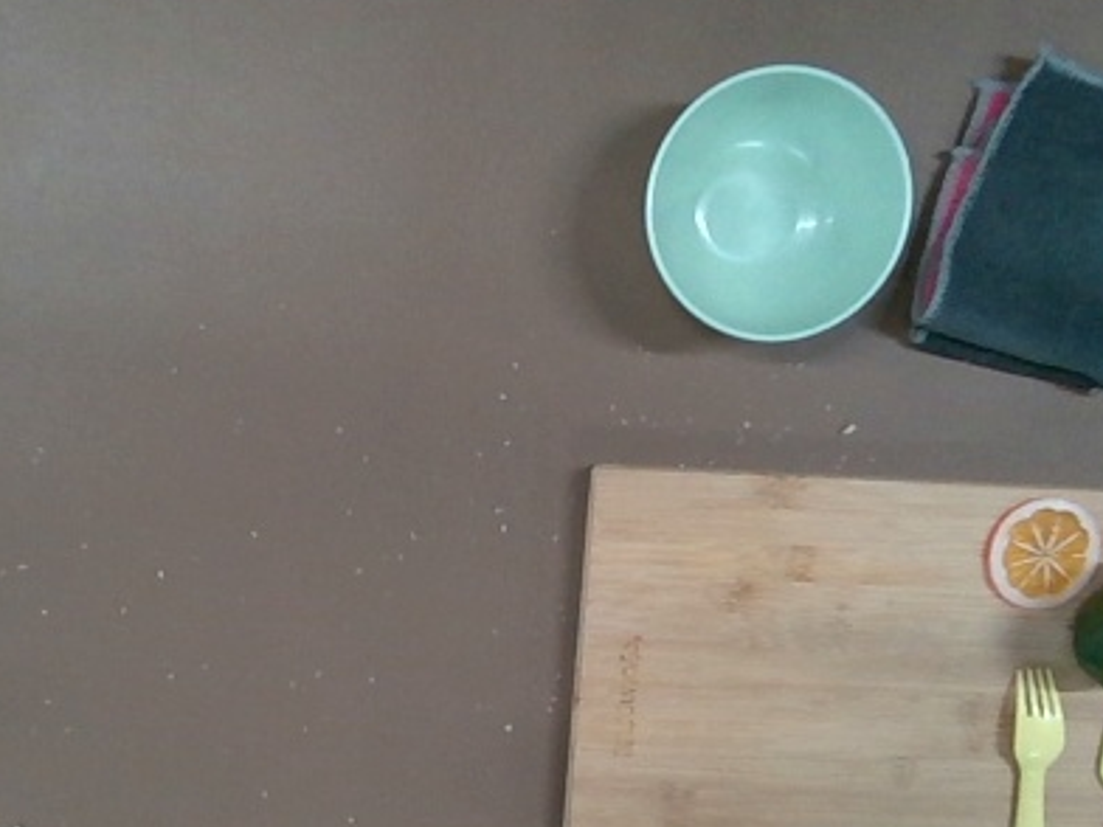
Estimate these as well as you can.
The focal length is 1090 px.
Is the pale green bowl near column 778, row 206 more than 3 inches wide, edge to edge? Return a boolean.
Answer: True
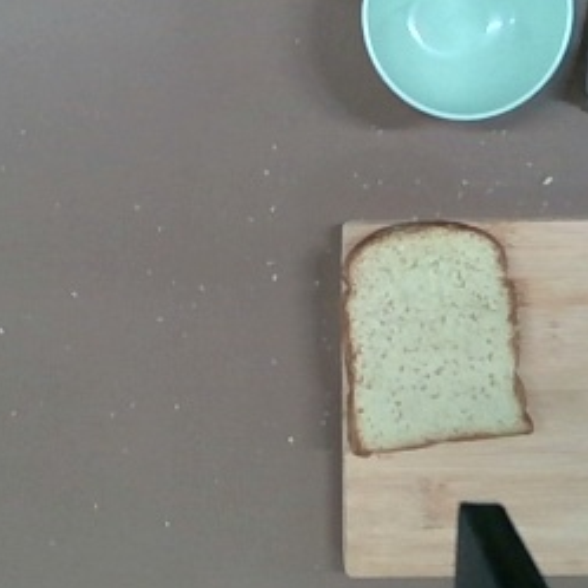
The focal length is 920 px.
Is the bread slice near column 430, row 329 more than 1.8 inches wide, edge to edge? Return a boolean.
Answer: True
